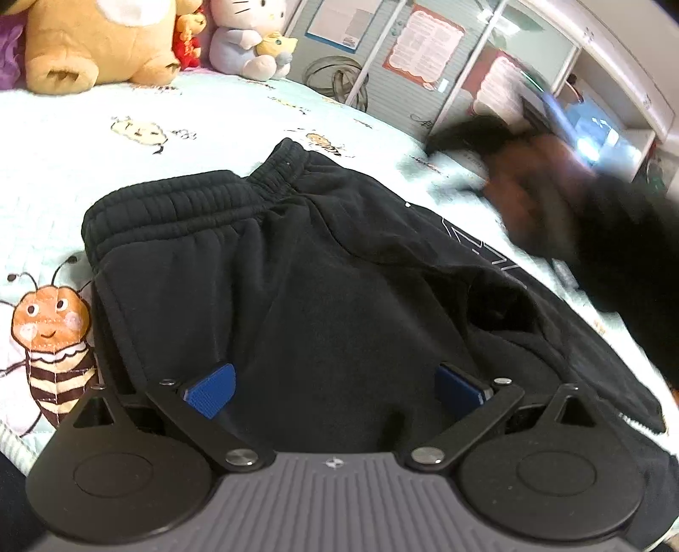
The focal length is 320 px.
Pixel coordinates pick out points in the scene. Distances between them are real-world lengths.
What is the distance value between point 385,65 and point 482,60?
0.736 m

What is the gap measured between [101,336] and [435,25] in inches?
101.80

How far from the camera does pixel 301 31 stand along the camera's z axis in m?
1.782

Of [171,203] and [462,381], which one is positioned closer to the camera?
[462,381]

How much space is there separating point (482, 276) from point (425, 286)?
68mm

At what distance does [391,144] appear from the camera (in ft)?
3.013

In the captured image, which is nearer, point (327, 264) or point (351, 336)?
point (351, 336)

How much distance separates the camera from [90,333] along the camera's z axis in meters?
0.120

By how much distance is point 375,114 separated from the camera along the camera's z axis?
2.111 meters

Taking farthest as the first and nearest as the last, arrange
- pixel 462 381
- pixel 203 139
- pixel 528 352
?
pixel 203 139
pixel 528 352
pixel 462 381

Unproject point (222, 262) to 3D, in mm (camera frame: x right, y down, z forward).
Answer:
(-62, -14, 168)

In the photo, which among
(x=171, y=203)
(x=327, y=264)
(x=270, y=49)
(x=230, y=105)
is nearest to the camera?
(x=171, y=203)

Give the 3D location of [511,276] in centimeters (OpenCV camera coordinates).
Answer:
(25.5, -1.7, 40.3)

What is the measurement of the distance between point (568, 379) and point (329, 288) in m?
0.267

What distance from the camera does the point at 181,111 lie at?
415 mm

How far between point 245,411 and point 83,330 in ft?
0.303

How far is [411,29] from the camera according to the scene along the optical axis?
1.668 meters

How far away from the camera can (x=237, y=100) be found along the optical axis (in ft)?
1.968

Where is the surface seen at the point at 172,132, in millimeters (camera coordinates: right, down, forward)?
(-213, -205, 340)

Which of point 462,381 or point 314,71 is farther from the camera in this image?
point 314,71

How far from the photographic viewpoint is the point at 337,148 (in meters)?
0.575

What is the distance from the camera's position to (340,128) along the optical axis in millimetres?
766

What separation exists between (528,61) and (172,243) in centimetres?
266.9
